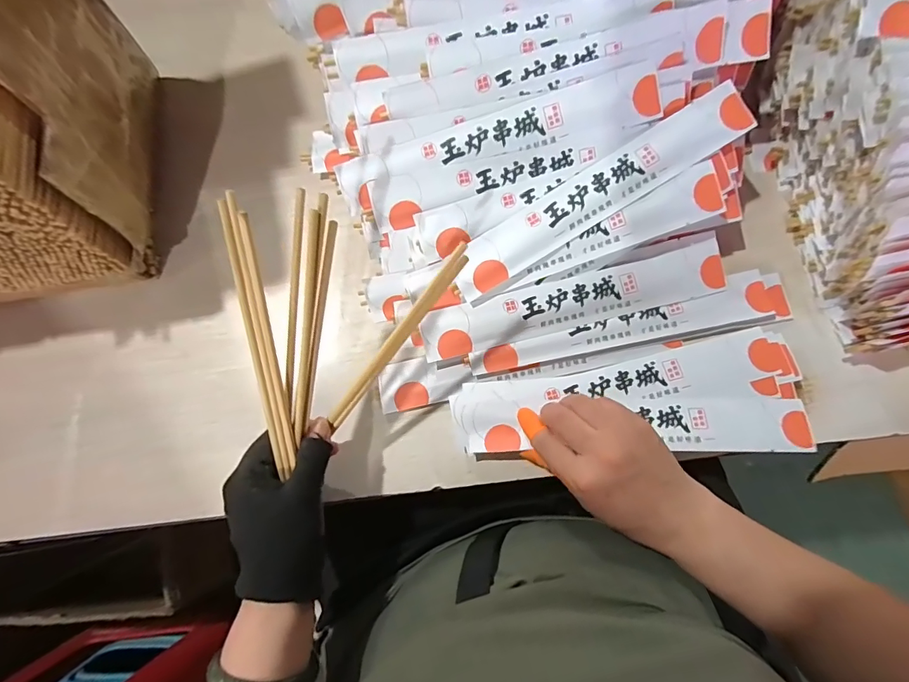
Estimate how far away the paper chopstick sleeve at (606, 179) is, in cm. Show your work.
Opposite edges: (457, 283), (743, 102)
Physical size ≈ 28.9 cm
Size in pixels = √((743 - 457)² + (283 - 102)²) = 338 px
Focal length ≈ 440 px
Distance = focal length × physical size / size in pixels = 440 × 28.9 / 338 = 37.6 cm
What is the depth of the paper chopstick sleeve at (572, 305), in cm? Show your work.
Opposite edges: (423, 343), (720, 264)
Physical size ≈ 27.7 cm
Size in pixels = √((720 - 423)² + (343 - 264)²) = 307 px
Distance = focal length × physical size / size in pixels = 440 × 27.7 / 307 = 39.7 cm
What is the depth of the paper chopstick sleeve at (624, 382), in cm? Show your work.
Opposite edges: (456, 424), (792, 357)
Physical size ≈ 29.8 cm
Size in pixels = √((792 - 456)² + (424 - 357)²) = 343 px
Distance = focal length × physical size / size in pixels = 440 × 29.8 / 343 = 38.2 cm
